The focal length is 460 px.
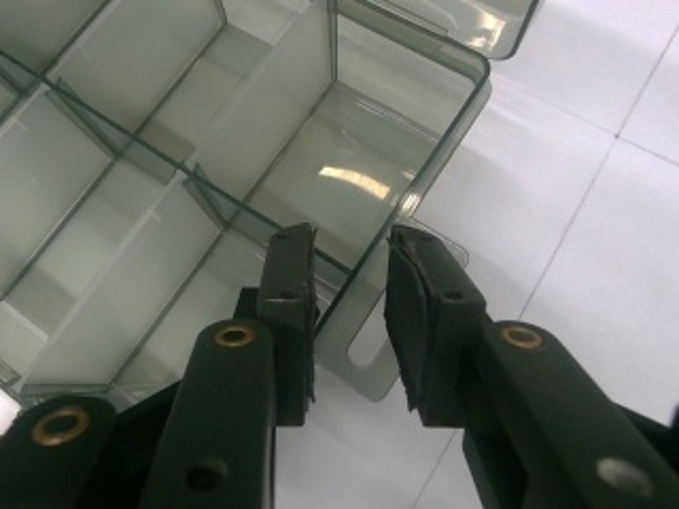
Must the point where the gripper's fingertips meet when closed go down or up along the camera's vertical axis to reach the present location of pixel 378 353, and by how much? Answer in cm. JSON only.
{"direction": "down", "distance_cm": 2.3}

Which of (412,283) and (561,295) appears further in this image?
(561,295)

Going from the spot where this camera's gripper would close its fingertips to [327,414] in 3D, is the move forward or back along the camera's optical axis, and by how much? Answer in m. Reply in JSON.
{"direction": "forward", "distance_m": 0.021}

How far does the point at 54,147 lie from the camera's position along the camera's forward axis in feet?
0.424

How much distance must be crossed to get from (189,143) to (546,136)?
0.121 m

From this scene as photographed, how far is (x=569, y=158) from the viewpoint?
15.6cm

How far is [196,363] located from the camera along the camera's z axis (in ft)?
0.207

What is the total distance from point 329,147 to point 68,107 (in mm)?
79

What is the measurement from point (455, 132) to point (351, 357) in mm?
70

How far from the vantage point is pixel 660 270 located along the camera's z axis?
0.145 meters

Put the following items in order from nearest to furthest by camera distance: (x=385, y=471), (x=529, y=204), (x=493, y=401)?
(x=493, y=401)
(x=385, y=471)
(x=529, y=204)

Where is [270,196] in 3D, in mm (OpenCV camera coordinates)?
(-23, -19, 152)

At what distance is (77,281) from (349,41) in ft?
0.405

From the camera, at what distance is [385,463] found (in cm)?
13.1

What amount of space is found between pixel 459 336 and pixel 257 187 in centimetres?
9.7

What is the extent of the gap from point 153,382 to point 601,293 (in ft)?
0.452

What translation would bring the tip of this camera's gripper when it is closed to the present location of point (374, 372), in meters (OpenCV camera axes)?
(0.008, 0.028, 0.024)

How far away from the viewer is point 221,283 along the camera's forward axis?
144 millimetres

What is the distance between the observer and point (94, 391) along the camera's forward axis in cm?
12.8

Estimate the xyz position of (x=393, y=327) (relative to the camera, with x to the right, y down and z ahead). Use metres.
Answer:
(0.011, 0.015, 0.095)

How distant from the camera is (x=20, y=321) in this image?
0.141 meters

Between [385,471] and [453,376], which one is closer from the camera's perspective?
[453,376]

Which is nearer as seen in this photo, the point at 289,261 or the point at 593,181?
the point at 289,261

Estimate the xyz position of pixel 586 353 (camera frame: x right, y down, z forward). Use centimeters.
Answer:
(7.2, 2.9, 13.9)

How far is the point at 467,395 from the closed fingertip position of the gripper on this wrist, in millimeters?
45

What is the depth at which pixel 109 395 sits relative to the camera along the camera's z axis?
134 mm

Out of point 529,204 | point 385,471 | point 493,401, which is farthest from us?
point 529,204
